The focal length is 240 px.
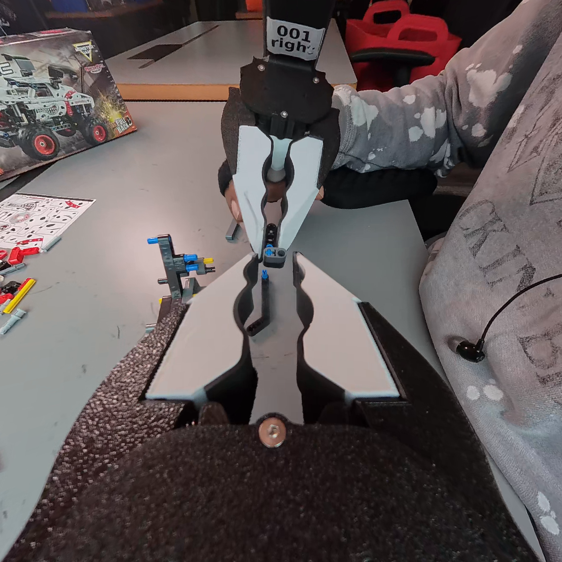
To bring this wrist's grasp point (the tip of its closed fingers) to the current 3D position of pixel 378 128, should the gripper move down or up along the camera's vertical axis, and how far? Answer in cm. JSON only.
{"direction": "up", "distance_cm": 17.0}

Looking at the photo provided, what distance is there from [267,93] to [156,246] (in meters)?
0.200

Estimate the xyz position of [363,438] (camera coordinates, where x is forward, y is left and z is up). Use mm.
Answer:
(51, -18, -34)

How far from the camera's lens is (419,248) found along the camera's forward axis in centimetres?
26.7

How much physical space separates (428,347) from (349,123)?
25.8 centimetres

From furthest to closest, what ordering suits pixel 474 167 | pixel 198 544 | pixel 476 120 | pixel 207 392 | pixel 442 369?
pixel 474 167
pixel 476 120
pixel 442 369
pixel 207 392
pixel 198 544

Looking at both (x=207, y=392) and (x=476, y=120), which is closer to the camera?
(x=207, y=392)

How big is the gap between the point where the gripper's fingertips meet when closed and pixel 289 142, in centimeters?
11.3

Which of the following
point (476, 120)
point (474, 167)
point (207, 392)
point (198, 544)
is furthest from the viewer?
point (474, 167)

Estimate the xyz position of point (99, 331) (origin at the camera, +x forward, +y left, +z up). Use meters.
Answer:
(0.215, 0.165, -0.046)

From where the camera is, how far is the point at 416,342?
20.2cm

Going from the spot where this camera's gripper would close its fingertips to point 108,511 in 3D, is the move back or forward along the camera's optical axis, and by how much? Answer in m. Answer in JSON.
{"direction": "back", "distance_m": 0.112}

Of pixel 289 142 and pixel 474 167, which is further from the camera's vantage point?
pixel 474 167

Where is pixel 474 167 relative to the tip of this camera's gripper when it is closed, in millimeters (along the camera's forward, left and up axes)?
(156, -253, 134)

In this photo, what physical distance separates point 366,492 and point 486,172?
0.866 feet

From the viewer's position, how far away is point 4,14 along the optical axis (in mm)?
832

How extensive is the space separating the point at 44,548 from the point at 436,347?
0.219 metres

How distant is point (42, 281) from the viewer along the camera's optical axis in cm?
25.3

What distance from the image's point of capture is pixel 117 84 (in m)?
0.580

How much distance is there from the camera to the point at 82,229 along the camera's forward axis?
0.302 meters

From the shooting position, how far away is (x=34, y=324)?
0.221m

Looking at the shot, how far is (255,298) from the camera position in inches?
9.17

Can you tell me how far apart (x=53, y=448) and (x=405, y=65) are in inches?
41.80

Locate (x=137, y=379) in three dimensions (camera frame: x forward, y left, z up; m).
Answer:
(0.066, 0.040, -0.028)

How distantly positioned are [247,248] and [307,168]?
12.3cm

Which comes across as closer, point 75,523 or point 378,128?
point 75,523

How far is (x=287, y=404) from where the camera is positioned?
0.176m
